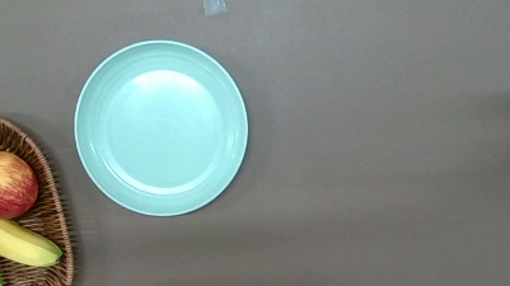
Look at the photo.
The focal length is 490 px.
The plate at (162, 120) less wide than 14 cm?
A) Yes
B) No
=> B
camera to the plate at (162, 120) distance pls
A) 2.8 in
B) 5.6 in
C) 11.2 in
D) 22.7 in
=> D
